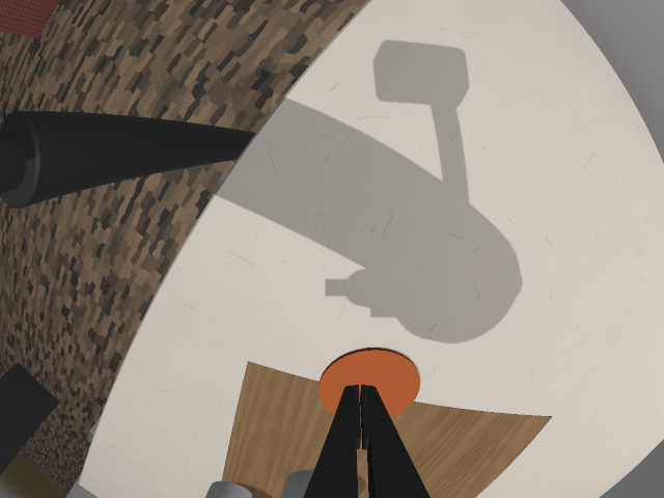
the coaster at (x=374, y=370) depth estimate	9.9 inches
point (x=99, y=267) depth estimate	48.8 inches
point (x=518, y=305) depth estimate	9.4 inches
